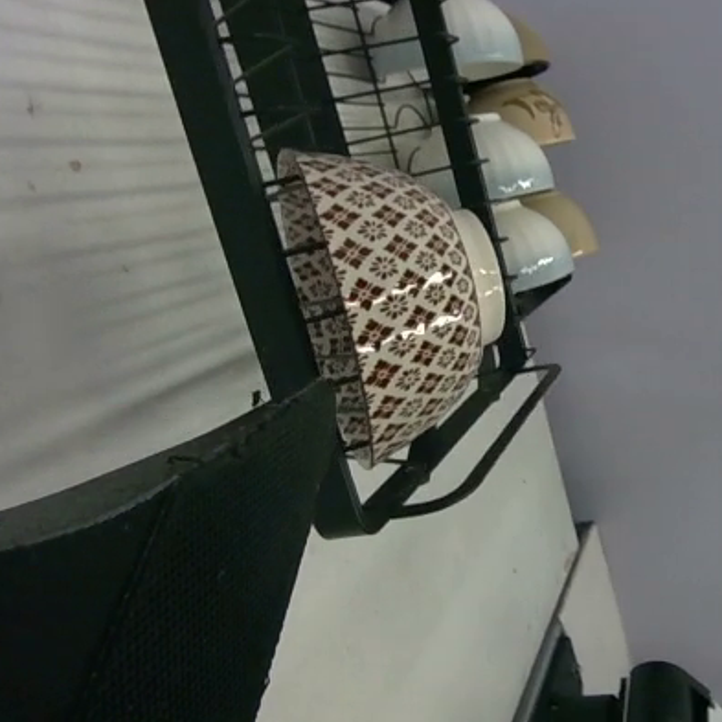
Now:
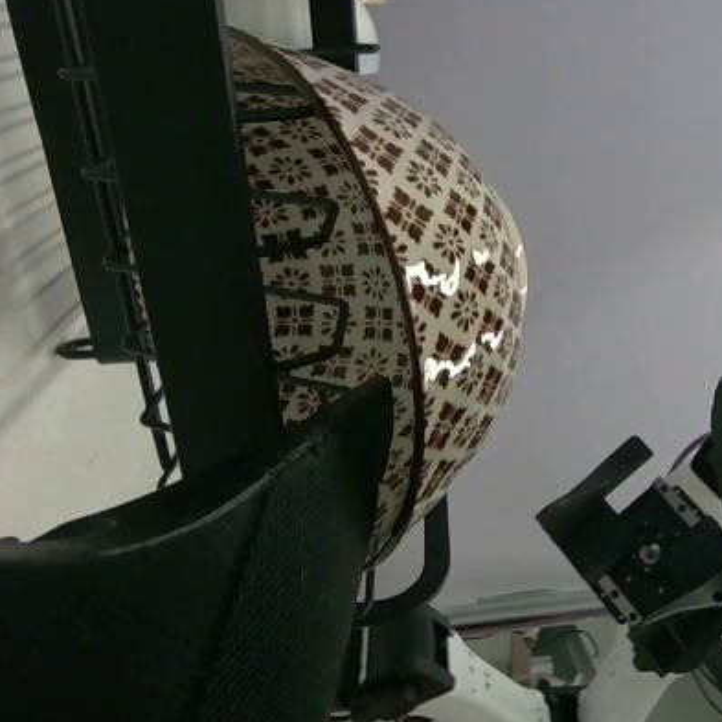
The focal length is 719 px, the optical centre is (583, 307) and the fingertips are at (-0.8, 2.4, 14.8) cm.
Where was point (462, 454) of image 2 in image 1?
[410, 395]
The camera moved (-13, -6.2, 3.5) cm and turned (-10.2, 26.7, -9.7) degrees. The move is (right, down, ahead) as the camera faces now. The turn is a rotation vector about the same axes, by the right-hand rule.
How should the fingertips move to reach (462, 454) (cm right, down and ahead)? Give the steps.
Same point in image 1: (410, 395)
Lens distortion: small
Without the rotation = (410, 395) rotated by (10.2, -26.7, 9.7) degrees = (-28, 198)
Disparity in x = -28 - 462 = -490 px
Pixels from centre = -28 - 583 = -611 px
Depth = (focal length * move right - pixels from centre * move ahead) / disparity = (719 * (-13) - (-611) * 3.5) / (-490) = (-9347 - (-2138.5)) / (-490) = -7208.5 / (-490) = 14.7 cm
Right of the camera = (x - centre x) * depth / focal length = (462 - 583) * 14.7 / 719 = -2.5 cm
Down from the camera = (y - centre y) * depth / focal length = (454 - 307) * 14.7 / 719 = 3.0 cm
Offset = (right, down, depth) - fingertips = (-2.5, 3.0, 14.7) - (-0.8, 2.4, 14.8) = (-1.7, 0.6, -0.1) cm
Between the fingers? yes
